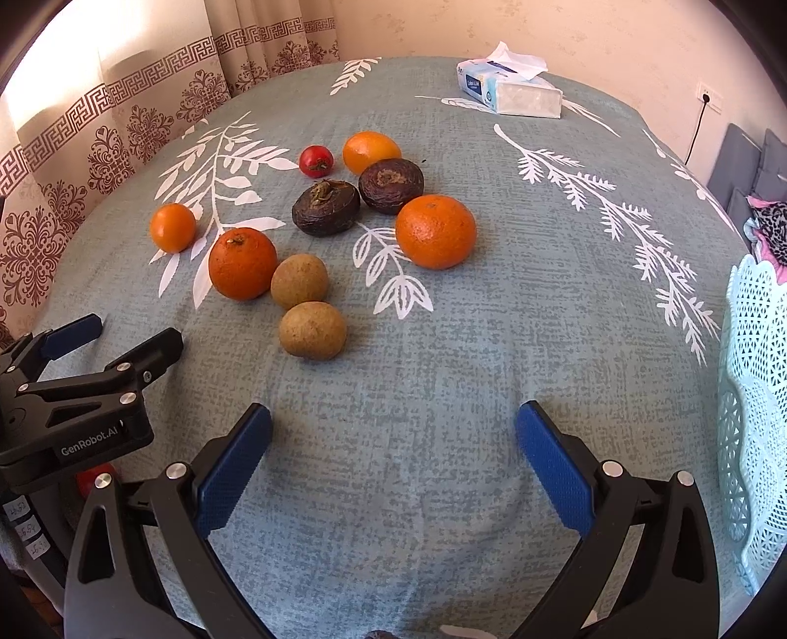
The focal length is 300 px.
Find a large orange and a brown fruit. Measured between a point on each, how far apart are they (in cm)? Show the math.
Large orange: at (436, 227), depth ≈ 13.0 cm
Brown fruit: at (299, 280), depth ≈ 12.8 cm
Offset across the image ≈ 6.5 cm
Depth offset = 13.0 - 12.8 = 0.2 cm
Distance = √(offset across the image² + depth offset²) = √(6.5² + 0.2²) = 6.5 cm
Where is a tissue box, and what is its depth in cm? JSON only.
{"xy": [496, 85], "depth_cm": 23.5}
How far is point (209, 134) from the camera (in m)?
0.307
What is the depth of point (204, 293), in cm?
15.5
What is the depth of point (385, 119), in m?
0.262
